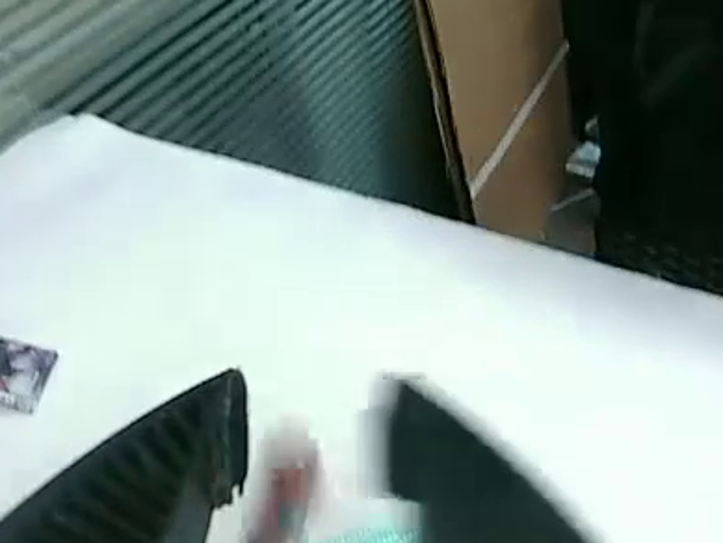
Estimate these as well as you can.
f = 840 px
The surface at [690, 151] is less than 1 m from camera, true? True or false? True.
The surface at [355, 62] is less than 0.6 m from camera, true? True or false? False.
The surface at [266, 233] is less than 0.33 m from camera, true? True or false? False.
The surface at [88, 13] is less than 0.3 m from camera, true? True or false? False.
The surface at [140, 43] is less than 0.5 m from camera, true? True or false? False.
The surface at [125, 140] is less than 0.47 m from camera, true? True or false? False.
